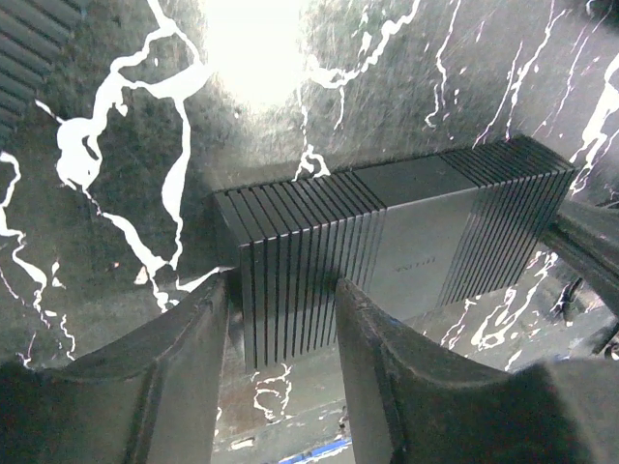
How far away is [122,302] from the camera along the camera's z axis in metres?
0.146

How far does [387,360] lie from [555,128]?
0.164 metres

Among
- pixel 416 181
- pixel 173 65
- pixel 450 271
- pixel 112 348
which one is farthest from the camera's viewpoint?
pixel 450 271

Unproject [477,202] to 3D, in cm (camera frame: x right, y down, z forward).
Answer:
(6.2, -1.1, 15.6)

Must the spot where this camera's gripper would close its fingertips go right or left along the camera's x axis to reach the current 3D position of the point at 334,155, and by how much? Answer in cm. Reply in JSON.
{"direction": "right", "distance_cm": 1.8}

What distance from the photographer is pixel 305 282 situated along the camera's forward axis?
0.144 metres

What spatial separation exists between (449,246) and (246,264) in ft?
0.275

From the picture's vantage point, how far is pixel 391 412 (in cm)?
6.8

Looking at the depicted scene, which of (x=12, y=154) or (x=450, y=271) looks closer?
(x=12, y=154)

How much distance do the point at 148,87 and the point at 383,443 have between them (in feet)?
0.327

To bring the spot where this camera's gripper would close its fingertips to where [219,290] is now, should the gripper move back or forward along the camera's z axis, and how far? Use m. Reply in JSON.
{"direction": "back", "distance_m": 0.023}

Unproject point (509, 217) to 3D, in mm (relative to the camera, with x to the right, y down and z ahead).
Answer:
(80, -6, 171)

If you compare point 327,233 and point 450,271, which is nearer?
point 327,233

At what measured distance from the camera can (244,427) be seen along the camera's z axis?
0.237m

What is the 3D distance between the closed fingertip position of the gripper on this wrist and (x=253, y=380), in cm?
8.6

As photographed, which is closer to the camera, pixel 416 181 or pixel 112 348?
pixel 112 348

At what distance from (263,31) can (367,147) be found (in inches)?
2.23

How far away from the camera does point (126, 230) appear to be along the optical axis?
13.0cm

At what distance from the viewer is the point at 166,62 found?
0.106 metres

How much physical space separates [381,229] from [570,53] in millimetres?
106

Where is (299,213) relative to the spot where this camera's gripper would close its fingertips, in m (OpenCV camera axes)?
(0.006, -0.025, -0.014)

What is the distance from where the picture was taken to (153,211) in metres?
0.130

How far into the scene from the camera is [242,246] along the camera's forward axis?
0.123 meters

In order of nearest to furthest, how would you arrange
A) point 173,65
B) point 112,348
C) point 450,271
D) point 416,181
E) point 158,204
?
1. point 112,348
2. point 173,65
3. point 158,204
4. point 416,181
5. point 450,271

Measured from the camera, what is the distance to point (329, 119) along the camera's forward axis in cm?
13.8

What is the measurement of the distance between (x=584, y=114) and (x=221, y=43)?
0.559 feet

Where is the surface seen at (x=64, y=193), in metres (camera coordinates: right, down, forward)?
(-0.069, -0.011, 0.114)
